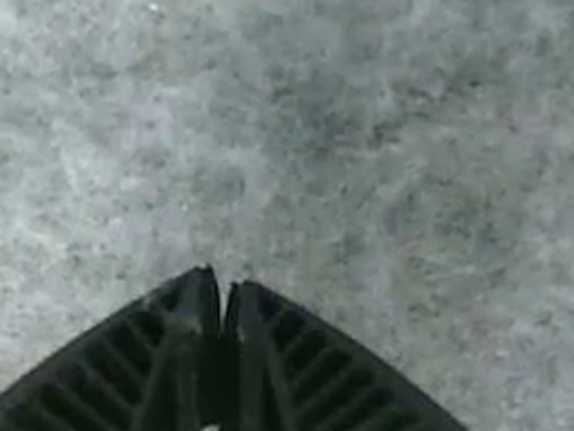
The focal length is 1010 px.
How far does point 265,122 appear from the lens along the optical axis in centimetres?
13.4

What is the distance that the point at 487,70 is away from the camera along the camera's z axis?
0.435ft

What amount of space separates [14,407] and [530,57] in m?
0.077

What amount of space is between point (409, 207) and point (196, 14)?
3.8 cm

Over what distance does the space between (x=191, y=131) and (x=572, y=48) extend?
0.052 meters

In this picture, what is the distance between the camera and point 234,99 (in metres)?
0.133

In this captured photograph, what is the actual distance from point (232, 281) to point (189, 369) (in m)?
0.026

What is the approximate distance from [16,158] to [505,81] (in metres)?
0.066

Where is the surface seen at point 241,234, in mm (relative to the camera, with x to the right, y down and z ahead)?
(-6, 3, 137)

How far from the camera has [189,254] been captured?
0.137 metres

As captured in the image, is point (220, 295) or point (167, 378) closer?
point (167, 378)

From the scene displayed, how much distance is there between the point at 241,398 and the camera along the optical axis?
4.65 inches

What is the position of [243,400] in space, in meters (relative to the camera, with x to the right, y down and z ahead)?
(-0.005, 0.021, 0.117)

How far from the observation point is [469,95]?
133mm

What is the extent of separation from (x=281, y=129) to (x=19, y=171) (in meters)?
0.035

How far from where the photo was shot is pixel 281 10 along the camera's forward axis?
0.428 feet

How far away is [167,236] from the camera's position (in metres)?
0.137

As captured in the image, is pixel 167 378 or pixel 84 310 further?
pixel 84 310

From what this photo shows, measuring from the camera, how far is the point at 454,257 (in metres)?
0.139

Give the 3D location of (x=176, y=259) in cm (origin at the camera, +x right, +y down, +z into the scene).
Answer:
(-1.5, 0.6, 13.8)
